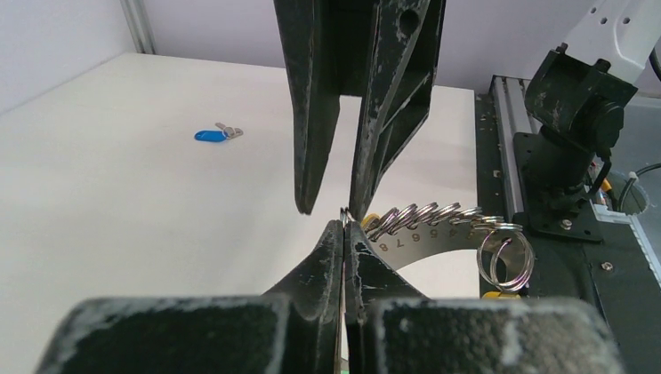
Q: Need the closer of the spot at pixel (630, 295) and the spot at pixel (584, 154) to the camera.
A: spot at pixel (630, 295)
Q: i need the depth for the spot at pixel (609, 8)
Use inches. No need to be exact. Just the number.
A: 13
Q: distance camera the spot at pixel (441, 155)
Use inches. No need to be exact. Just the number.
A: 20
Q: The spot at pixel (657, 101) is how far from the camera (inches)? No need to be exact. Just the number.
A: 24
